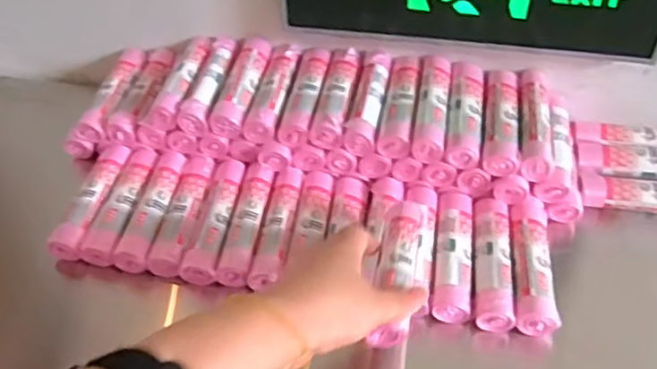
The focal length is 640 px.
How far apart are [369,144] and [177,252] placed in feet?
0.62

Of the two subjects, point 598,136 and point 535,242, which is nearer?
point 535,242

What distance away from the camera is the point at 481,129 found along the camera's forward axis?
0.57m

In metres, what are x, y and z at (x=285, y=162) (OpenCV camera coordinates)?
(-0.040, -0.020, 0.593)

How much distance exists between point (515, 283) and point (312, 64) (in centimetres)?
28.8

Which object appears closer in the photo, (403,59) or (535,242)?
(535,242)

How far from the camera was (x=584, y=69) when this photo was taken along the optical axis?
2.059 ft

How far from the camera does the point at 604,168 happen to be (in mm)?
608

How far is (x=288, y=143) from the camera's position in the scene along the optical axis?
0.58 metres

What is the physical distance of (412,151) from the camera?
1.835ft

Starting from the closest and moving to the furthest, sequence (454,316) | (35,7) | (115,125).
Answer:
1. (454,316)
2. (115,125)
3. (35,7)

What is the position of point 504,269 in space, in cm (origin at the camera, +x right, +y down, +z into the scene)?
(14.2, 6.8, 51.8)

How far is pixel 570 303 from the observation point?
2.471 ft

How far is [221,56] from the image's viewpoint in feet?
2.11

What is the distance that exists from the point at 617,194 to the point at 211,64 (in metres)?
0.40

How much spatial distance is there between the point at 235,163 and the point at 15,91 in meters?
0.34

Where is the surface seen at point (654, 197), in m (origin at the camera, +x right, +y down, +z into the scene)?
(0.291, 0.012, 0.575)

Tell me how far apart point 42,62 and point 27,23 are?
0.154 feet

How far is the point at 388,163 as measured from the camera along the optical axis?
57.9cm

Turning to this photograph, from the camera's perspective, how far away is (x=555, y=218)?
57.3cm

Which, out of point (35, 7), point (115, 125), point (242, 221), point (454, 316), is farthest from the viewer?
point (35, 7)

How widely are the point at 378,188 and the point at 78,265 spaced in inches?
10.84
